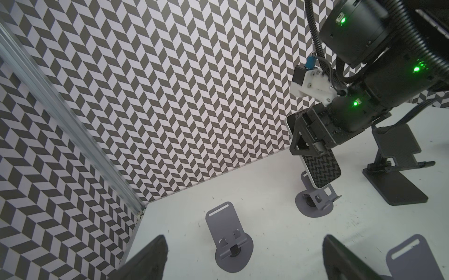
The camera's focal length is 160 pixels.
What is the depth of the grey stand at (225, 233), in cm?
29.9
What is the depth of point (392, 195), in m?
0.333
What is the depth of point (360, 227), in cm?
30.7
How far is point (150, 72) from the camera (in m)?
0.439
